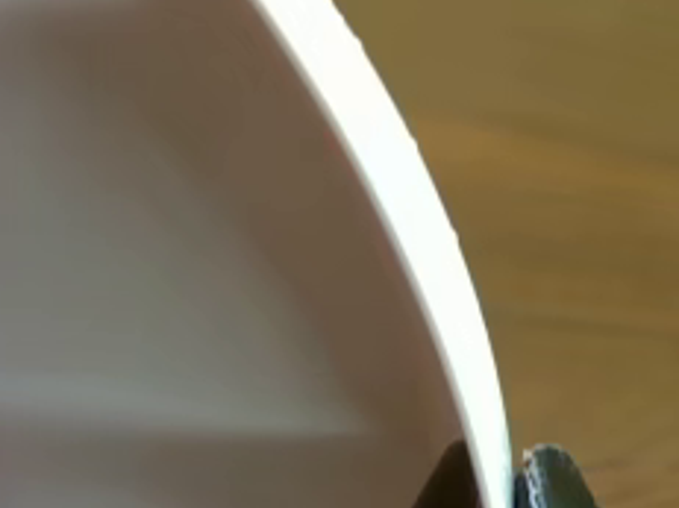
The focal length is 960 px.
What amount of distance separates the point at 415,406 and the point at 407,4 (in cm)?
49.0

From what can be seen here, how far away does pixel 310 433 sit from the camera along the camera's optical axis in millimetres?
112

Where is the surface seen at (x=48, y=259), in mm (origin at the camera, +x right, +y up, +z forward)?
(-34, 0, 121)

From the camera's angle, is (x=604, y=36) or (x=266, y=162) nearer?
(x=266, y=162)

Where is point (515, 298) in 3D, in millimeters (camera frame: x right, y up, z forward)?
(100, -25, 535)

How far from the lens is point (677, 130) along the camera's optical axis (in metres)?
0.682

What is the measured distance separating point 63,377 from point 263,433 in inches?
1.07

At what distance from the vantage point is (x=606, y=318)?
0.554 meters

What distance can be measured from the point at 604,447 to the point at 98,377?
40.7 centimetres

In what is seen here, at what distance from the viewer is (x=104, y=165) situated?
4.52 inches

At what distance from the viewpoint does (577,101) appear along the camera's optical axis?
64.4 cm

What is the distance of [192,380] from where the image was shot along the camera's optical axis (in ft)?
0.386

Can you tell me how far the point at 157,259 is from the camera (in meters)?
0.115

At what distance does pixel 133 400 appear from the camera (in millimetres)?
122

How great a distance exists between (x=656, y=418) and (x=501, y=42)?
250 millimetres

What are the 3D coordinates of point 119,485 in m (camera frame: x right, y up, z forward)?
(-0.026, -0.028, 0.128)

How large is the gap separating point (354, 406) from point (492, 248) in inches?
18.02

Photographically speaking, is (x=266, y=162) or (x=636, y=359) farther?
(x=636, y=359)

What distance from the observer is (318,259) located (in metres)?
0.104
